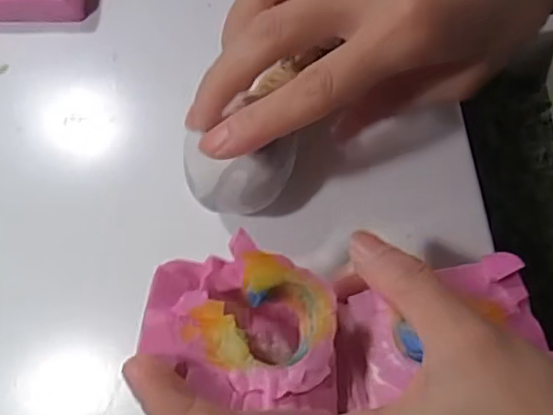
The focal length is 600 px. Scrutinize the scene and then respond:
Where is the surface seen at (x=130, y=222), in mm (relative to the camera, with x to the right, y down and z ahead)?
(-179, 17, 767)

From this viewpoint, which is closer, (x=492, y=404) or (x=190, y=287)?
(x=492, y=404)

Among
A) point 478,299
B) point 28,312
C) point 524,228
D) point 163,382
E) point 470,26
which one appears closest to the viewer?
point 163,382

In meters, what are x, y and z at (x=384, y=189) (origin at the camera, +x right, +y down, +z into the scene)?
(0.049, -0.008, 0.268)

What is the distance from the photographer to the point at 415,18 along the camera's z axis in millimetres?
183

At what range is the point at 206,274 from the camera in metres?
0.207

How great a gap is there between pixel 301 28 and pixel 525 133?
215 millimetres

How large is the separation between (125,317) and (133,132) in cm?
23.0

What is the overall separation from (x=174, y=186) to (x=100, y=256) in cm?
12.1

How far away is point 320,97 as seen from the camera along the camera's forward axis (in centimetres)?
19.4

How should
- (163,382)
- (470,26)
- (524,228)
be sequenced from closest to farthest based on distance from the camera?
(163,382)
(470,26)
(524,228)

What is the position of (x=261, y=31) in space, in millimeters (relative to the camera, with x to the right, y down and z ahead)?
(-5, -59, 199)

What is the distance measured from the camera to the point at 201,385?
0.189m

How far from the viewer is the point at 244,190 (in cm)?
23.8

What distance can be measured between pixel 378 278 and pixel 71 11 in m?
0.200

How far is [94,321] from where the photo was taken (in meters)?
0.763

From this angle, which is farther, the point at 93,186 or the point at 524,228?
the point at 93,186

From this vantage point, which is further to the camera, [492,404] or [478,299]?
[478,299]

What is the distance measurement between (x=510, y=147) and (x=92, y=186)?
0.521 m

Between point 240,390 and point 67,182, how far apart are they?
1.877 feet

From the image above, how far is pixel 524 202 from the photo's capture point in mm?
341

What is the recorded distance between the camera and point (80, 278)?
746 millimetres

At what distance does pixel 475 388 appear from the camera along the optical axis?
17.9 cm
